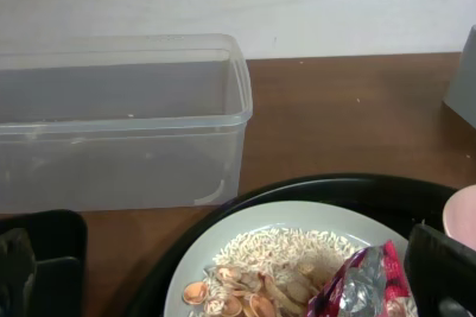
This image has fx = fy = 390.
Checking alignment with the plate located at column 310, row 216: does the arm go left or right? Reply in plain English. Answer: The side of the gripper that the plate located at column 310, row 216 is on is the right.
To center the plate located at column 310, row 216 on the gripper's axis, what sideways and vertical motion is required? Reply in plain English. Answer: Aligning the claw with the plate located at column 310, row 216 in the end effector's frame takes 7.1 centimeters to the right and 14.0 centimeters down.
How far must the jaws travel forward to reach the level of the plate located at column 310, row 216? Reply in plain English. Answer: Along the gripper's pointing direction, the plate located at column 310, row 216 lies ahead of the fingertips by 17.1 centimeters.
